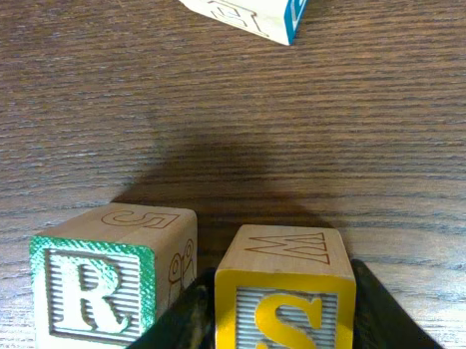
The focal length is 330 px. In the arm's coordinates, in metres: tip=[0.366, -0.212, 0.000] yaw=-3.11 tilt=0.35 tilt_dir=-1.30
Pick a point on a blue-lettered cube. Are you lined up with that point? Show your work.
Blue-lettered cube: at (264, 11)
Where the gripper would land: (271, 284)
Offset right in the image ~ 0.000 m
Offset up in the image ~ 0.068 m
Image right, in the arm's axes = (cos(yaw), sin(yaw)) = (cos(-3.11), sin(-3.11)) = (-1.000, -0.032)
Image up, in the arm's axes = (-sin(yaw), cos(yaw)) = (0.032, -1.000)
Move = offset right * image right + offset up * image up = 0.000 * (-1.000, -0.032) + 0.068 * (0.032, -1.000) = (0.002, -0.068) m
Target = tip + move = (0.366, -0.212) + (0.002, -0.068) = (0.368, -0.280) m
Length of the move = sqrt(0.002**2 + (-0.068)**2) = 0.068 m
Lined up (within 0.02 m)? 0.068 >= 0.02, so no
